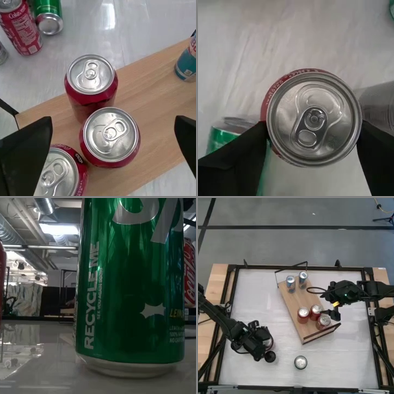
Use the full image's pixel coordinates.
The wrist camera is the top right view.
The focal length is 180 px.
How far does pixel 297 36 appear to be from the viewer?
0.223 metres

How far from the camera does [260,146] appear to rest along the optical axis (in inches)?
3.77

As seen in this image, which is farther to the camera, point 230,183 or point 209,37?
point 209,37

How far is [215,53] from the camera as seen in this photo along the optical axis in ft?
0.704

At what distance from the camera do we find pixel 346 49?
0.745 feet

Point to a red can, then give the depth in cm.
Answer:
(313,121), 9.7 cm

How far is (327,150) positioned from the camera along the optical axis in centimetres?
9.5

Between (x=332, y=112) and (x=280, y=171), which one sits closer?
(x=332, y=112)

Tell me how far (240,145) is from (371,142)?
0.060m

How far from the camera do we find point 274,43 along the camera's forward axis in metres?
0.221

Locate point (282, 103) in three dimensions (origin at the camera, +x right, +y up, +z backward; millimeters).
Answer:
(-8, -3, -98)

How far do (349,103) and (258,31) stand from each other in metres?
0.167

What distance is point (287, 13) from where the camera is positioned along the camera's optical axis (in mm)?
224

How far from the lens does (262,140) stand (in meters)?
0.096

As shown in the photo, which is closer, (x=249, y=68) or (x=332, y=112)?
(x=332, y=112)

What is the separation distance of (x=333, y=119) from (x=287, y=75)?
3.5cm

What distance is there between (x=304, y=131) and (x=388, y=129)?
67 millimetres

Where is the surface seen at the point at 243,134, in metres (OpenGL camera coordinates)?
(-0.026, -0.018, -0.085)
